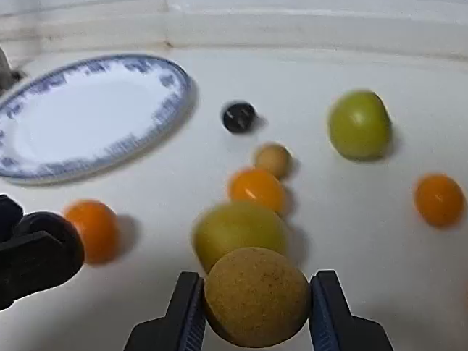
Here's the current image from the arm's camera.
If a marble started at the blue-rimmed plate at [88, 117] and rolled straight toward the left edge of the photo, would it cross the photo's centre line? no
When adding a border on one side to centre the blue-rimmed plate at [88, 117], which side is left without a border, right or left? right
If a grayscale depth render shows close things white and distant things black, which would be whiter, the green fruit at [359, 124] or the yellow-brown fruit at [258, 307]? the yellow-brown fruit
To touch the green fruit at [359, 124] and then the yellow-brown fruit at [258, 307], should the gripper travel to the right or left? left
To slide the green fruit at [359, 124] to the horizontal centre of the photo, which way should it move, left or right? left
